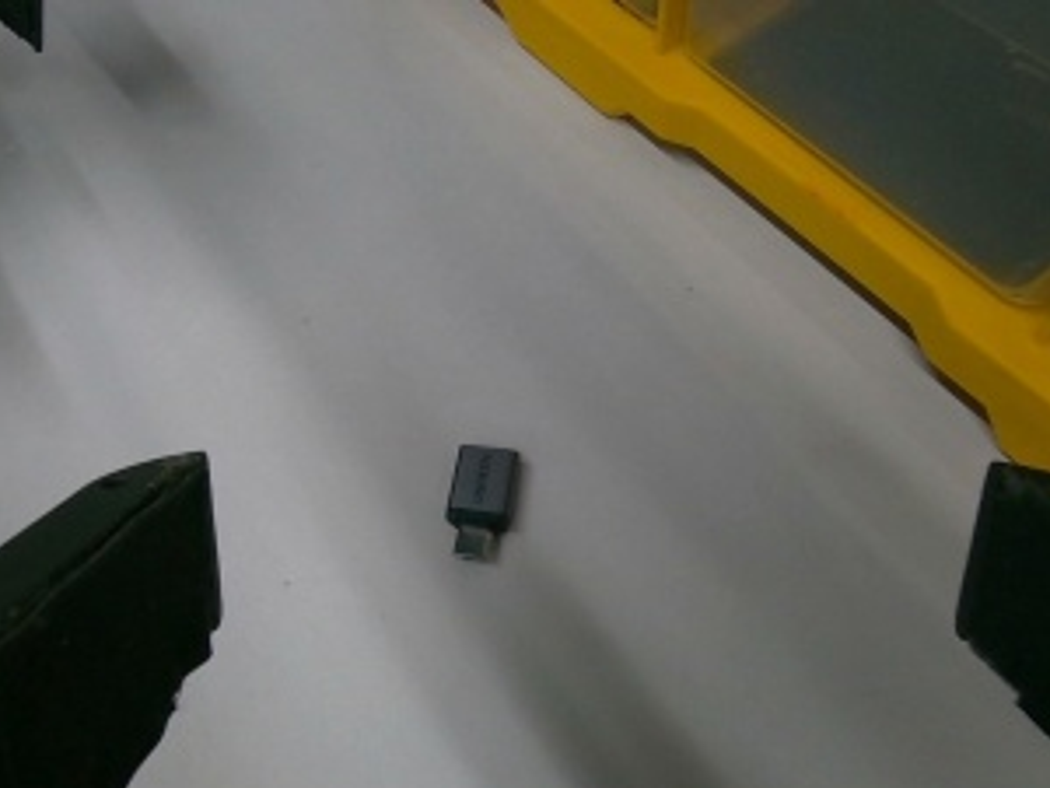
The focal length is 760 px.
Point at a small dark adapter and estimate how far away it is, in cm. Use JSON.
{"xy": [481, 492], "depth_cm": 17.5}
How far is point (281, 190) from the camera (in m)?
0.236
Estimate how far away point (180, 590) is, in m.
0.078
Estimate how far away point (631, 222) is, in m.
0.218
